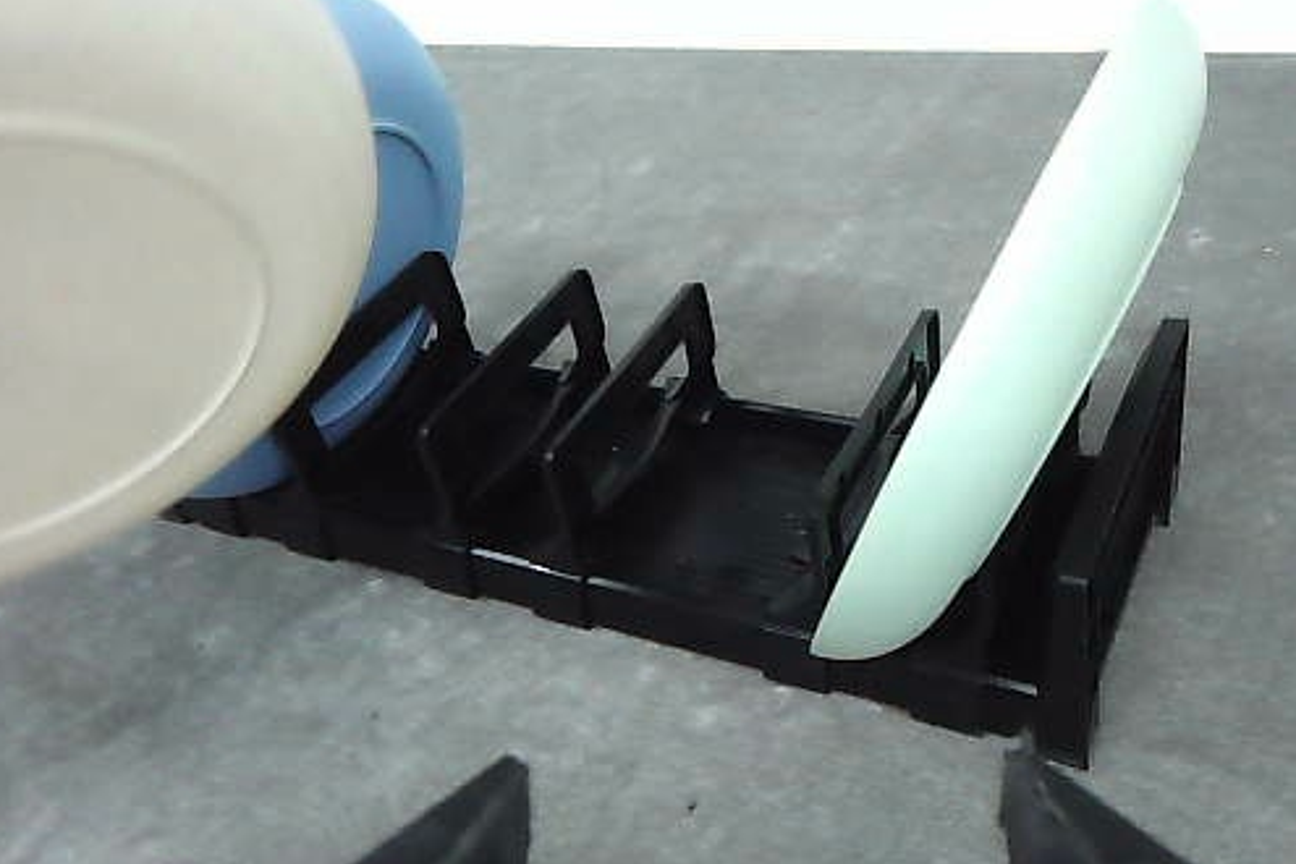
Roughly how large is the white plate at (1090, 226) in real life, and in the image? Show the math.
True size ~ 16.6 cm
Opposite edges: (871, 655), (1191, 30)
Size in pixels = sqrt((1191 - 871)**2 + (655 - 30)**2) = 702 px
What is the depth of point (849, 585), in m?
0.274
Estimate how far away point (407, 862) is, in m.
0.100
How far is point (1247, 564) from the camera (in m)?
0.395
